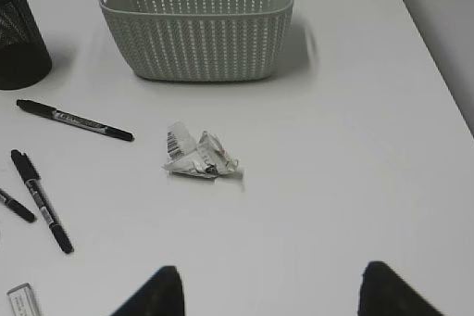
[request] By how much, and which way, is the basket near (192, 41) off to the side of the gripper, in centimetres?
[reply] left 7.7cm
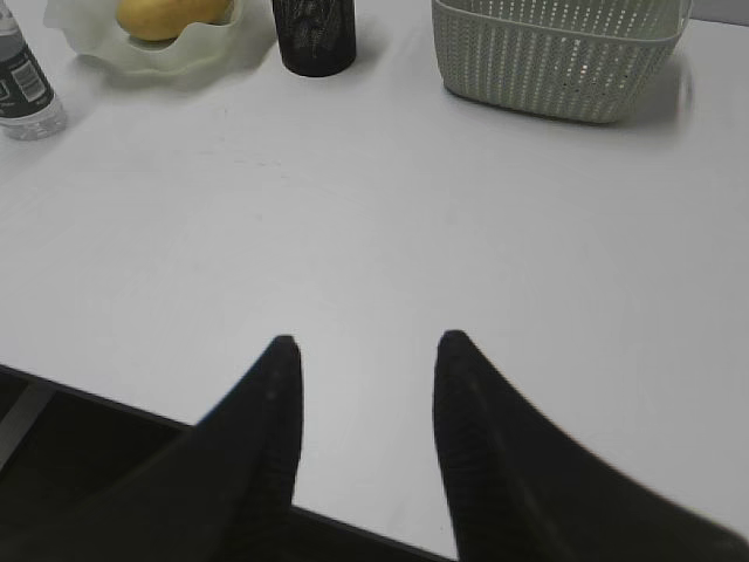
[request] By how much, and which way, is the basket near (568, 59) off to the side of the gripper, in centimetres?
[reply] right 16.1cm
